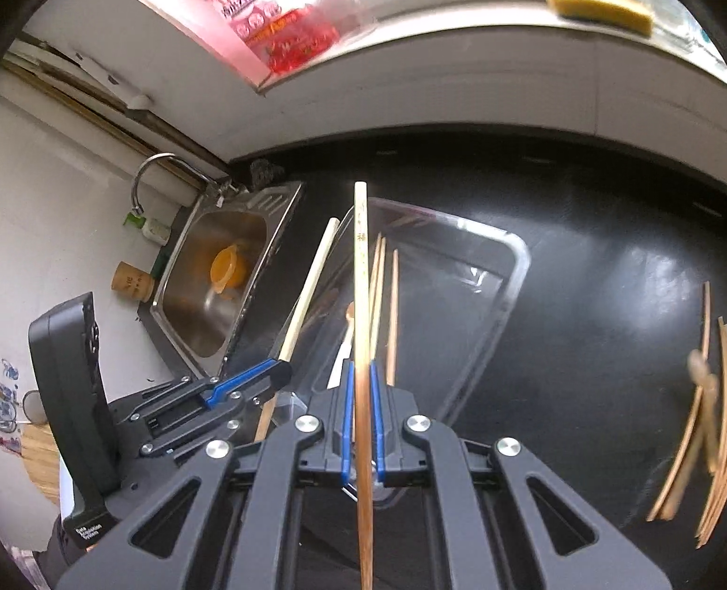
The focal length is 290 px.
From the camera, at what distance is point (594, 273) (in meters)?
0.207

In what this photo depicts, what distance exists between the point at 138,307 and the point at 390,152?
953mm

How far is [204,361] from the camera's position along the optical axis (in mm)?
455

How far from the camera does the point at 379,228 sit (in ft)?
1.083

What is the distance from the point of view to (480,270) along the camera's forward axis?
26.8cm

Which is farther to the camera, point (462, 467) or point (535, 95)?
point (535, 95)

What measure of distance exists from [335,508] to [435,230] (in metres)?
0.320

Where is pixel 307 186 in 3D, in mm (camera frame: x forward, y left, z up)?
(460, 94, 184)

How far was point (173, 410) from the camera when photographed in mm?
142

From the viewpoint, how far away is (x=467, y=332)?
0.257m

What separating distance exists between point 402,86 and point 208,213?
2.021 feet

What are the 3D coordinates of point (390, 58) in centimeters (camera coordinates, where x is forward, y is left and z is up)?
(23.3, -2.9, 25.5)

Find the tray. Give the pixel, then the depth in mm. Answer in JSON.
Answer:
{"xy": [521, 267], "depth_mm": 206}

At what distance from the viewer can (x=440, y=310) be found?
10.95 inches

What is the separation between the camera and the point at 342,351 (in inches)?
12.32

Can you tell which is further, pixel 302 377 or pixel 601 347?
pixel 302 377

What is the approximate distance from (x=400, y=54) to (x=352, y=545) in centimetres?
52.9
